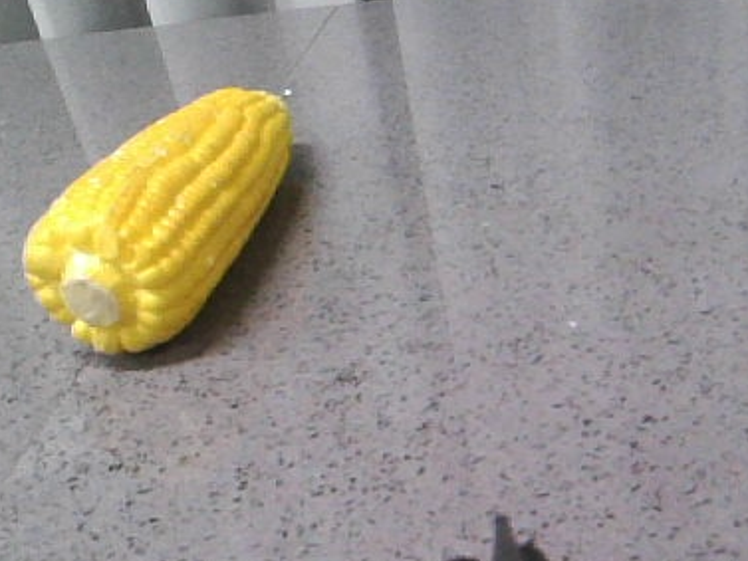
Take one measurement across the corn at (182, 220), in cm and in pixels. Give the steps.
Physical size ≈ 5.0 cm
Opposite edges: (114, 152), (229, 267)
Size in pixels = √((229 - 114)² + (267 - 152)²) = 163 px
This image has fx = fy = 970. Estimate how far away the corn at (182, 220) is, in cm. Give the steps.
Distance from the camera = focal length × physical size / size in pixels = 970 × 5.0 / 163 = 29.8 cm
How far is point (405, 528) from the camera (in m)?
0.219
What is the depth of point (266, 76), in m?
0.559
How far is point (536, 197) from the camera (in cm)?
36.6
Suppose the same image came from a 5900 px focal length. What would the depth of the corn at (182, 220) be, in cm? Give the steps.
Distance from the camera = focal length × physical size / size in pixels = 5900 × 5.0 / 163 = 181.0 cm
